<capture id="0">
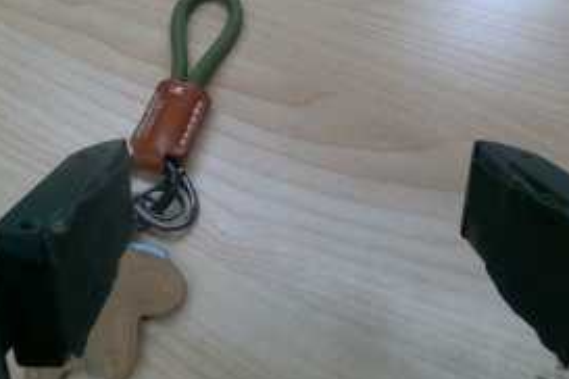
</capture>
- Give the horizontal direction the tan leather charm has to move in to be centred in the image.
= right
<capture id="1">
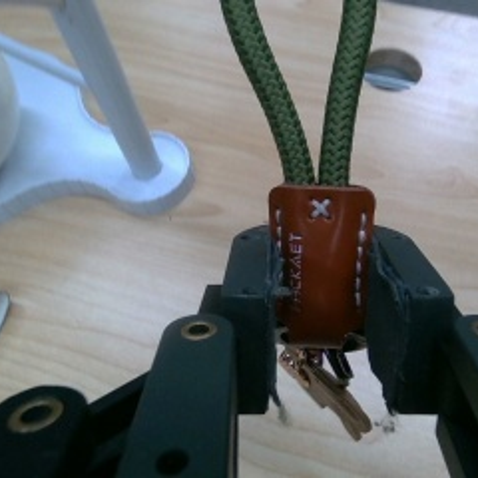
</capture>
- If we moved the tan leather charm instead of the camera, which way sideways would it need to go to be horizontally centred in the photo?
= left
